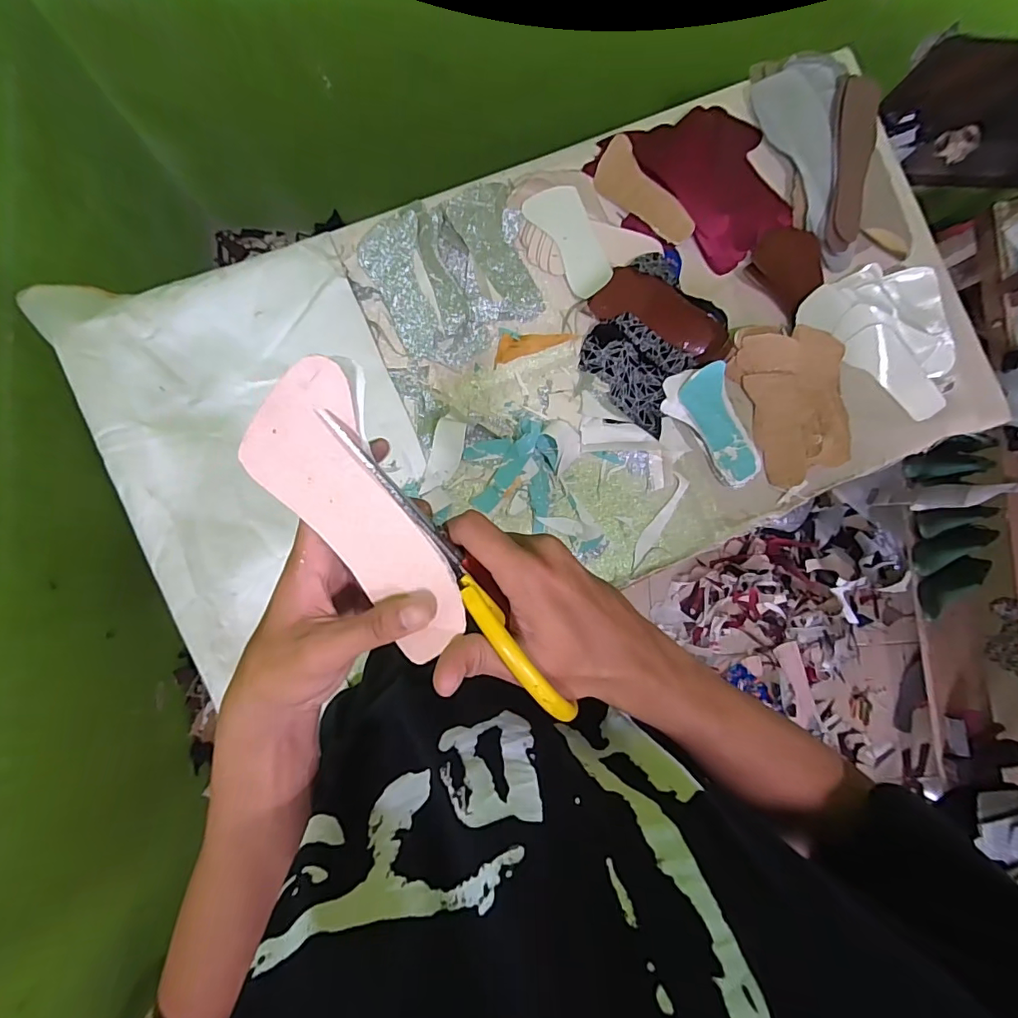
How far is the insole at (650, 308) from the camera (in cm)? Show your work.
Edge pixels: (593, 295), (730, 351)
Real size ≈ 20.5 cm
Size in pixels = √((730 - 593)² + (351 - 295)²) = 148 px
Focal length ≈ 490 px
Distance = focal length · real size / size in pixels = 490 · 20.5 / 148 = 67.9 cm
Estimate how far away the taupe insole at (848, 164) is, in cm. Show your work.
Edge pixels: (859, 74), (843, 252)
Real size ≈ 25.6 cm
Size in pixels = √((859 - 843)² + (252 - 74)²) = 179 px
Distance = focal length · real size / size in pixels = 490 · 25.6 / 179 = 70.1 cm
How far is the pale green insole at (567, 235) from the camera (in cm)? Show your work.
Edge pixels: (542, 190), (603, 287)
Real size ≈ 15.6 cm
Size in pixels = √((603 - 542)² + (287 - 190)²) = 115 px
Distance = focal length · real size / size in pixels = 490 · 15.6 / 115 = 66.5 cm
